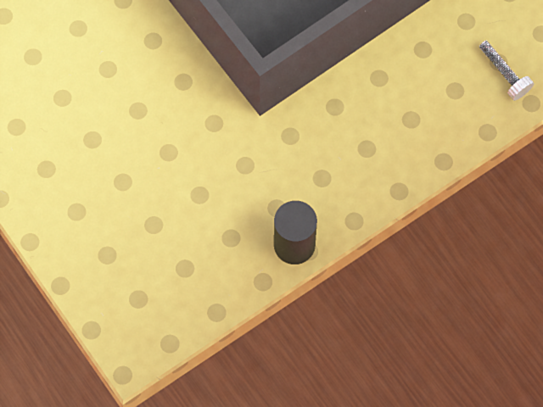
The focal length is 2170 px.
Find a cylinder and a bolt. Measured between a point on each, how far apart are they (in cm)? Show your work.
Cylinder: pixel (294, 232), depth ≈ 148.0 cm
Bolt: pixel (507, 73), depth ≈ 156.4 cm
Offset in the image plane ≈ 19.2 cm
Depth offset = 156.4 − 148.0 = 8.4 cm
Distance = √(offset in the image plane² + depth offset²) = √(19.2² + 8.4²) = 21.0 cm
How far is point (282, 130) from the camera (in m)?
1.56
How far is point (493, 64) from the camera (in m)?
1.57
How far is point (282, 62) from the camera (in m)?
1.50
